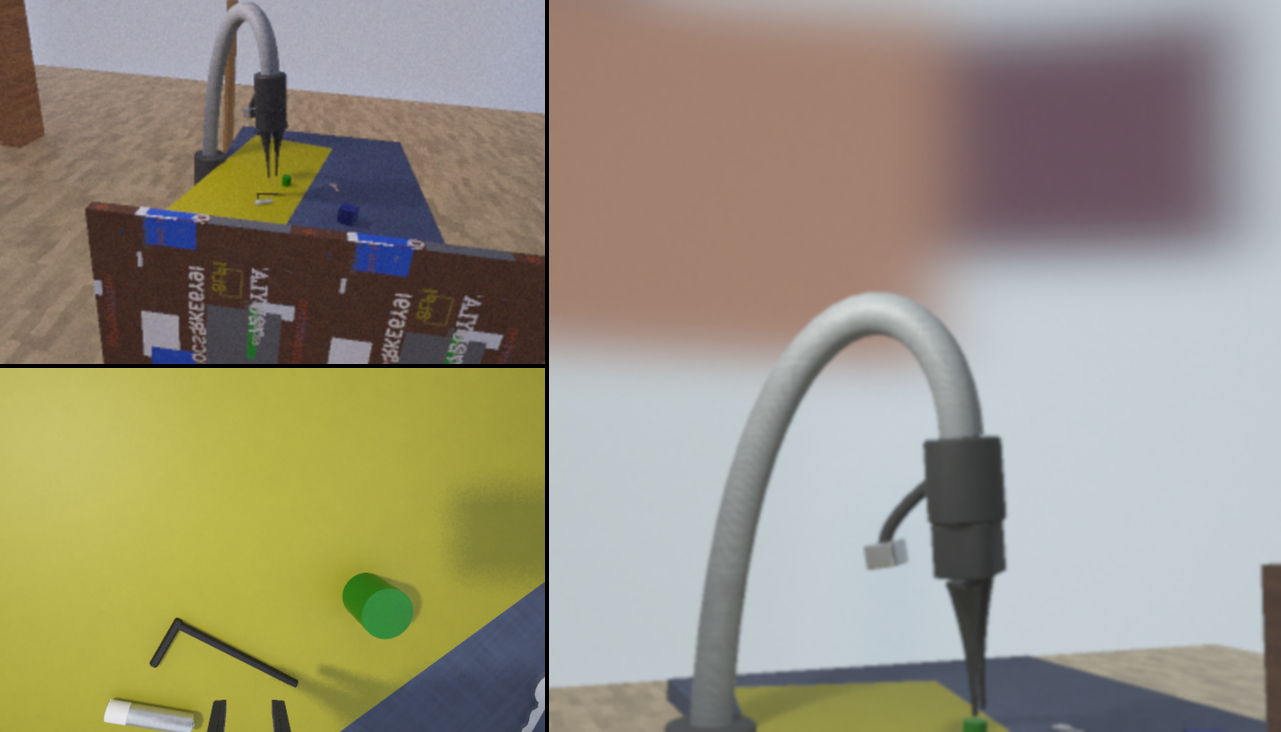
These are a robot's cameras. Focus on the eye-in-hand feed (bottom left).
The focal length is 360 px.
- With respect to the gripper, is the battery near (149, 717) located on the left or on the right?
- I'm going with left.
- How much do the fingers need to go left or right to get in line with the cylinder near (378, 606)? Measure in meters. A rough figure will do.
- For the cylinder near (378, 606): 0.06 m to the right.
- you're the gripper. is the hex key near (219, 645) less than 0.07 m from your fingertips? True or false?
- True
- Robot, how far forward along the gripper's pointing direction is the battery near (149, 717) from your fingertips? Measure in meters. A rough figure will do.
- 0.04 m in the pointing direction.
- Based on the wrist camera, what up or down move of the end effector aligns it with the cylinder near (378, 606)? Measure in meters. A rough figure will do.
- 0.03 m up.
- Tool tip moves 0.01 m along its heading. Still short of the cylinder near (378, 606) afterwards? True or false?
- True
